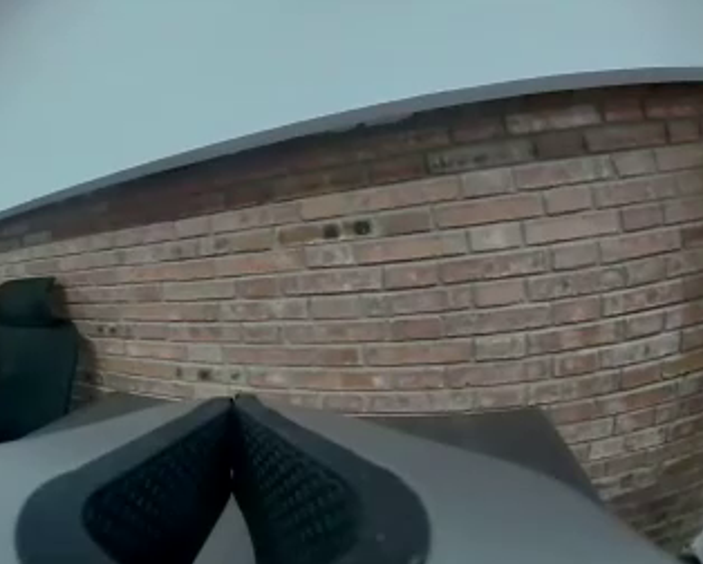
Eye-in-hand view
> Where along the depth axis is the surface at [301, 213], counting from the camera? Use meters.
Measured from the camera, the surface at [301, 213] is 0.757 meters away.
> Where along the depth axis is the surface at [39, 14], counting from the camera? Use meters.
Measured from the camera, the surface at [39, 14] is 0.607 meters away.
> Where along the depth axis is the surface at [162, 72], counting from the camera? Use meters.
Measured from the camera, the surface at [162, 72] is 0.608 meters away.
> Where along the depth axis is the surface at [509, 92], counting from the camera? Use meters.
Measured from the camera, the surface at [509, 92] is 0.608 meters away.
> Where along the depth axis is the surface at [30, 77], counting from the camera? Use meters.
Measured from the camera, the surface at [30, 77] is 0.643 meters away.
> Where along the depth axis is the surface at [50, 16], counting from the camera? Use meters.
Measured from the camera, the surface at [50, 16] is 0.605 meters away.
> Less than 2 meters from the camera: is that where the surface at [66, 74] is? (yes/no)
Yes.
